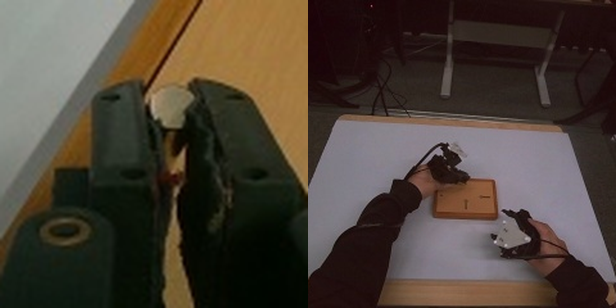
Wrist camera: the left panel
depth from camera for the spot at pixel (46, 289)
[1] 11 cm
[2] 6 cm

[2]

From the camera, how far is the thin wooden peg near (169, 104)?
[1] 2 cm
[2] 10 cm
[3] 5 cm

[2]

Tell me the distance from the camera to the spot at pixel (303, 178).
[1] 2 cm
[2] 14 cm
[3] 4 cm
[4] 7 cm

[2]

Say the depth of the spot at pixel (72, 118).
[1] 30 cm
[2] 16 cm

[2]

